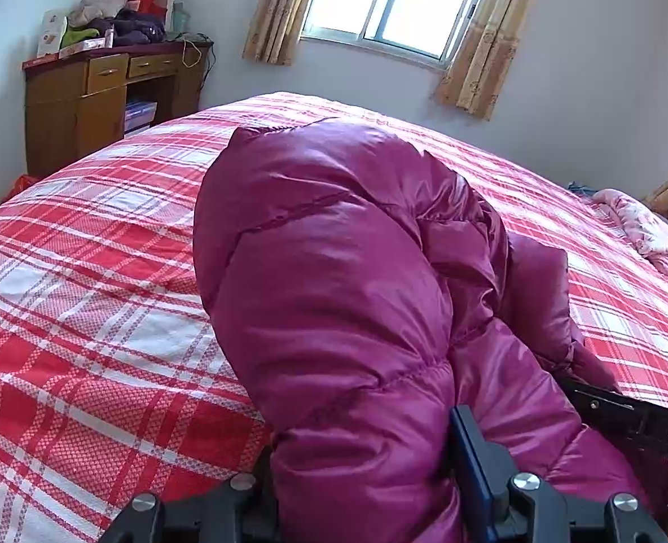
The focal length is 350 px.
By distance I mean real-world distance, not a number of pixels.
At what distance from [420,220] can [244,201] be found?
85mm

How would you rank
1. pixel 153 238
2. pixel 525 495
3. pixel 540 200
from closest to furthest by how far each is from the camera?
pixel 525 495 → pixel 153 238 → pixel 540 200

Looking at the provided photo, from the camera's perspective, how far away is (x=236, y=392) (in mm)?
186

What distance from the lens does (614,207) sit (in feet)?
3.381

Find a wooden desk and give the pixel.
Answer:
(96,100)

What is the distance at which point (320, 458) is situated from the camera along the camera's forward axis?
8.3 cm

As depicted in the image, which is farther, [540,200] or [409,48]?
[409,48]

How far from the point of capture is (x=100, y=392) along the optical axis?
0.516ft

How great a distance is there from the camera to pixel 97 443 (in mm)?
134

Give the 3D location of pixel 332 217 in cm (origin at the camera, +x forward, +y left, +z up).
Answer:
(12.7, 0.1, 2.0)

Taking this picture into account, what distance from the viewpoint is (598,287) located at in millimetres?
459

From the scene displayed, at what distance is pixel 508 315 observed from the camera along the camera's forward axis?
181mm

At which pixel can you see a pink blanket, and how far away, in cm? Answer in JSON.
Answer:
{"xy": [655, 236], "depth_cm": 80.1}

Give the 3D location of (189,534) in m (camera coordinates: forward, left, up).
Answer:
(0.062, 0.039, -0.061)

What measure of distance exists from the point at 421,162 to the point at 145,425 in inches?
8.05

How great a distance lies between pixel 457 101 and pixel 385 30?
0.691 meters

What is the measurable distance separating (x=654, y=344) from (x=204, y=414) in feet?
2.020

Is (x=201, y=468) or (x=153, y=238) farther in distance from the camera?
(x=153, y=238)

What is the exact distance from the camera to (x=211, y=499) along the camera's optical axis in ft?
0.227
